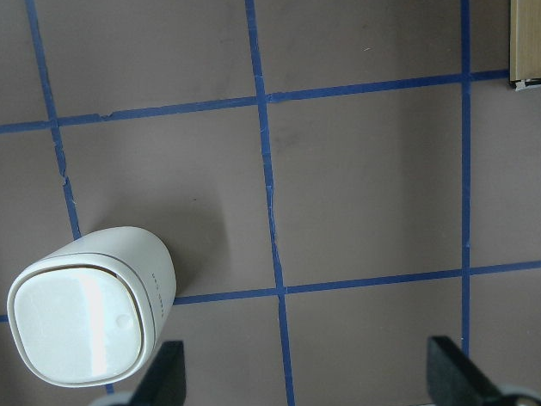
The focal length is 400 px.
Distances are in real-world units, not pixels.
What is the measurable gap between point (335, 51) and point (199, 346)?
0.40 meters

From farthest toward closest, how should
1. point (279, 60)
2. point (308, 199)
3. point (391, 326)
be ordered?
1. point (391, 326)
2. point (308, 199)
3. point (279, 60)

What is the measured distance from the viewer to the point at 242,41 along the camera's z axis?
443mm

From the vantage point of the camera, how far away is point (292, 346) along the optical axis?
527 millimetres

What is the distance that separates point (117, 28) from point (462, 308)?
539 mm

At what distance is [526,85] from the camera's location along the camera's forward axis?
433 mm

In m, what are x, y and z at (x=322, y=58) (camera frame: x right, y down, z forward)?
(0.058, -0.164, 0.447)

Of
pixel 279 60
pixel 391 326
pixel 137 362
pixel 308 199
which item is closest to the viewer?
pixel 137 362

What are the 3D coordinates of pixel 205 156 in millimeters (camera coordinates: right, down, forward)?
(-77, -55, 472)

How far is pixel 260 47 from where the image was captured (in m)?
0.45

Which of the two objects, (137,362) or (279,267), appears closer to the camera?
(137,362)

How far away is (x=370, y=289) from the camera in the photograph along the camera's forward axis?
20.02 inches

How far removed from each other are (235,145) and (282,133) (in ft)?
0.19

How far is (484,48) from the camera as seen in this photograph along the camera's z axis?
0.44m

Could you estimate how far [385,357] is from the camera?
530 millimetres

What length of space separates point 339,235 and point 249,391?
0.25 m

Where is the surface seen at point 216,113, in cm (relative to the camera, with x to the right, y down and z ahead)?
(-6.3, -10.3, 46.1)

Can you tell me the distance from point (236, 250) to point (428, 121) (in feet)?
0.91

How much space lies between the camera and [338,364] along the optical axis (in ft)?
1.75

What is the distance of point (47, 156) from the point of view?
1.544 feet

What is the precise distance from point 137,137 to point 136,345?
23.2 cm

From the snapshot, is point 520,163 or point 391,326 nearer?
point 520,163

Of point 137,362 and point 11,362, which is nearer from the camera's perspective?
point 137,362
